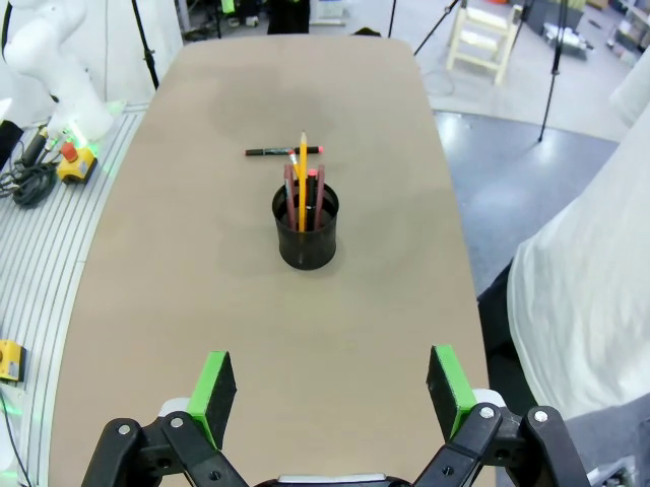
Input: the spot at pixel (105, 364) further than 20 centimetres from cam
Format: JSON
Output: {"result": true}
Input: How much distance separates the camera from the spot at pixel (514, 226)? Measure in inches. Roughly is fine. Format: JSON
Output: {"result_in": 68}
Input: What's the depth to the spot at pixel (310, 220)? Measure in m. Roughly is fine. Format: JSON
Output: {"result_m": 0.49}
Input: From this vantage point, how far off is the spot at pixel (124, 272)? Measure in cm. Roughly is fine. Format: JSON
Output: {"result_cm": 51}
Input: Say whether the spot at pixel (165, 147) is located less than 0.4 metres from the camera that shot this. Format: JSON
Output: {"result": false}
